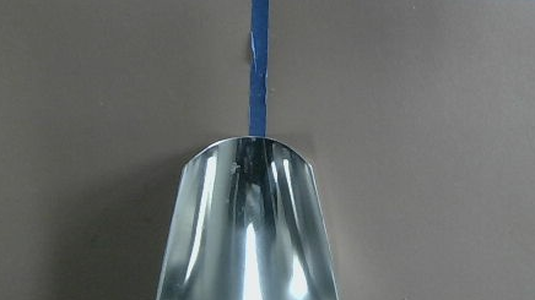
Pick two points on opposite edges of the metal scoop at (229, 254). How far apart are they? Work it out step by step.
Physical size ≈ 8.8 cm
Opposite edges: (166, 254), (329, 254)
Size in the image = 329 − 166 = 163 px
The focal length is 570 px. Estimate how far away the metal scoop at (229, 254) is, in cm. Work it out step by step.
Distance from the camera = focal length × physical size ÷ size in the image = 570 × 8.8 ÷ 163 = 30.8 cm
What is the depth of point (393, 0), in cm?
33.4
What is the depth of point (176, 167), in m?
0.329
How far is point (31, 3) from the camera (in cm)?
32.3
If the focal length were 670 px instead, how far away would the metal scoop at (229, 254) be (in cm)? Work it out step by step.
Distance from the camera = focal length × physical size ÷ size in the image = 670 × 8.8 ÷ 163 = 36.2 cm
